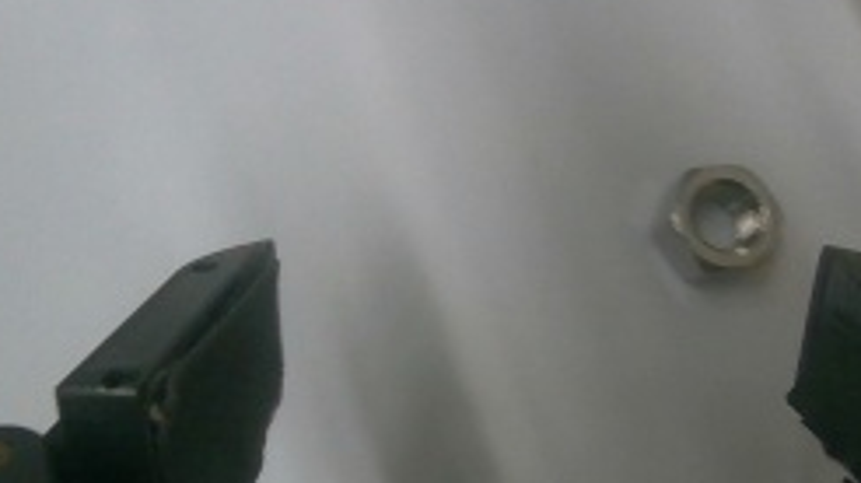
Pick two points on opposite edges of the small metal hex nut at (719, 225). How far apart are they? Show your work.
Physical span ≈ 2.0 cm
Endpoints: (677, 183), (753, 260)
Apparent span = √((753 − 677)² + (260 − 183)²) = 108 px
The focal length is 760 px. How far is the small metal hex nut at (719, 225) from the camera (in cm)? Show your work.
Depth = focal length × physical span / apparent span = 760 × 2.0 / 108 = 14.1 cm
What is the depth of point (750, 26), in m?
0.167
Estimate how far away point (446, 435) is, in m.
0.146
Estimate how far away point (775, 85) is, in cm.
16.5
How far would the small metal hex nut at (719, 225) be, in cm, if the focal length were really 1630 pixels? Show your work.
Depth = focal length × physical span / apparent span = 1630 × 2.0 / 108 = 30.2 cm
